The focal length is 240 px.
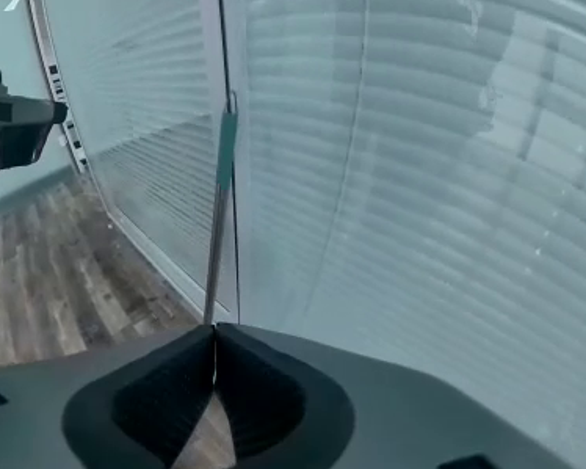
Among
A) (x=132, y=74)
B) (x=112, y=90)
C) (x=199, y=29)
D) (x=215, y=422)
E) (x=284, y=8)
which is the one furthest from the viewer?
(x=215, y=422)

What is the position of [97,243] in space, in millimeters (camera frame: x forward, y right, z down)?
(1002, -1040, 80)

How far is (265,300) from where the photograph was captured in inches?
22.20

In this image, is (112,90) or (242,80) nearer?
(242,80)

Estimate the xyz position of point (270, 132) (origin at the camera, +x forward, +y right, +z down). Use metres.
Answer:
(0.296, -0.025, -0.134)

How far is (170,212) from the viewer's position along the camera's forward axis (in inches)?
25.55

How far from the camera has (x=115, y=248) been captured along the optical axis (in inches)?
39.69

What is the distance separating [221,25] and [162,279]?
3.270 ft

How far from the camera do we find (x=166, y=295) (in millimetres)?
893

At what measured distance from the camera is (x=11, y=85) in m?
0.722

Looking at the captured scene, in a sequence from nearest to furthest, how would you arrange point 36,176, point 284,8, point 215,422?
point 284,8
point 215,422
point 36,176

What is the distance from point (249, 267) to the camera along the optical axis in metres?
0.513

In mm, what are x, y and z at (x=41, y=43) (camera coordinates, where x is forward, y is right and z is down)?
(756, -1778, -1446)

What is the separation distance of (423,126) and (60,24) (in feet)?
3.866

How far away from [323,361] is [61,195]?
7.014 ft

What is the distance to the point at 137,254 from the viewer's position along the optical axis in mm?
1011

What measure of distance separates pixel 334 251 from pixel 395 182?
139 millimetres

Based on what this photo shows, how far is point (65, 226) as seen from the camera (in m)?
1.030

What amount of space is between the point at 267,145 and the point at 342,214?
0.135 meters

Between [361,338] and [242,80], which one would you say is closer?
[242,80]

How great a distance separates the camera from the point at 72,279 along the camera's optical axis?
809mm

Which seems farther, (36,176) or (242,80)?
(36,176)

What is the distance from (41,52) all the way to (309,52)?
2267 millimetres
